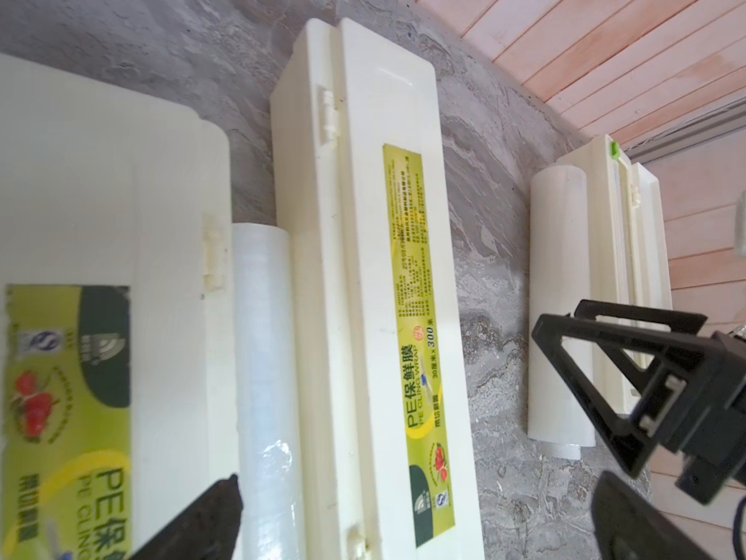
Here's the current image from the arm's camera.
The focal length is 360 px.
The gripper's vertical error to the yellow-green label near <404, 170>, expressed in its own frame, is 5cm up.
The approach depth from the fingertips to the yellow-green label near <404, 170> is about 16cm.
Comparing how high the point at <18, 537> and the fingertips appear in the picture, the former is lower.
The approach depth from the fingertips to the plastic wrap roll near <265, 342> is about 10cm.
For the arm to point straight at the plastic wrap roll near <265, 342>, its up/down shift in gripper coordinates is 3cm down.
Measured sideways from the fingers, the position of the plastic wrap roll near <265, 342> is 8cm left.
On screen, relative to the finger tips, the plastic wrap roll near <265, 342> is higher.
